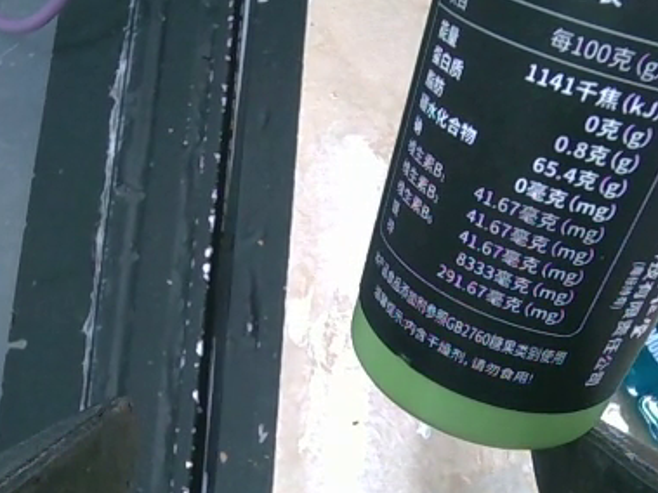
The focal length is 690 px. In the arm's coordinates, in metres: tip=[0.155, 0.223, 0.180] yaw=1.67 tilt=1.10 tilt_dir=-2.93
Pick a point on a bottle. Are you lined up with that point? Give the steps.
Bottle: pixel (611, 58)
Spot straight below the gripper: (417, 444)
Gap right in the image ≈ 0.050 m
Gap up in the image ≈ 0.035 m
Image right, in the arm's axes = (cos(yaw), sin(yaw)) = (cos(1.67), sin(1.67)) = (-0.099, 0.995)
Image up, in the arm's axes = (-sin(yaw), cos(yaw)) = (-0.995, -0.099)
Move = gap right × image right + gap up × image up = 0.050 × (-0.099, 0.995) + 0.035 × (-0.995, -0.099) = (-0.040, 0.046) m
Target = tip + move = (0.155, 0.223) + (-0.040, 0.046) = (0.115, 0.269) m
Length of the move = √((-0.040)² + 0.046²) = 0.061 m
Lined up (within 0.02 m)? 0.061 ≥ 0.02, so no
